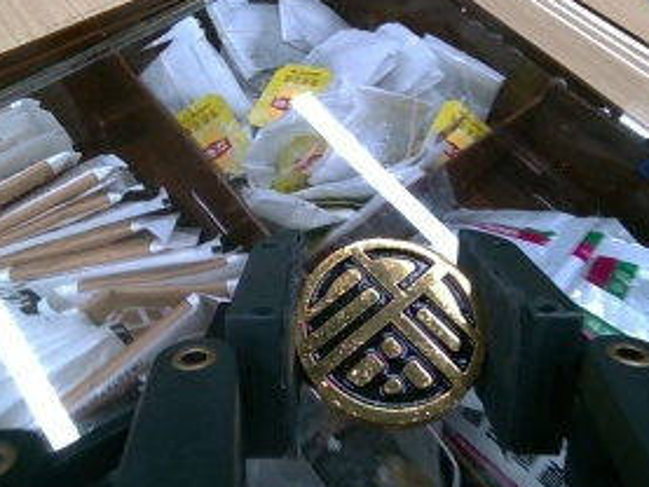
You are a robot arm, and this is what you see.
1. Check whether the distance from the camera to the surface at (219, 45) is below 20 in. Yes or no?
yes
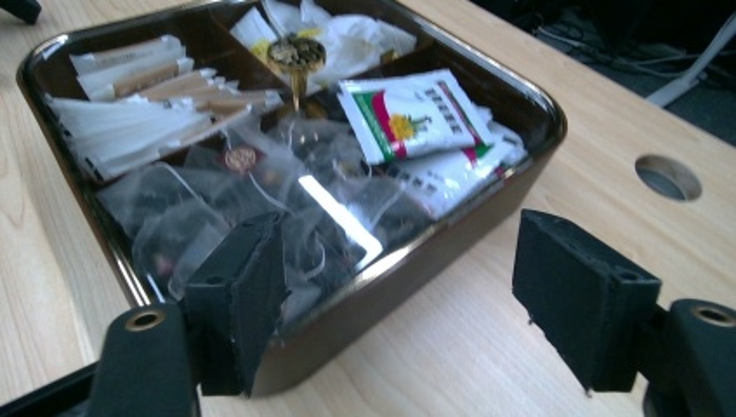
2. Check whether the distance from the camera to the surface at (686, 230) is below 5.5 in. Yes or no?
no
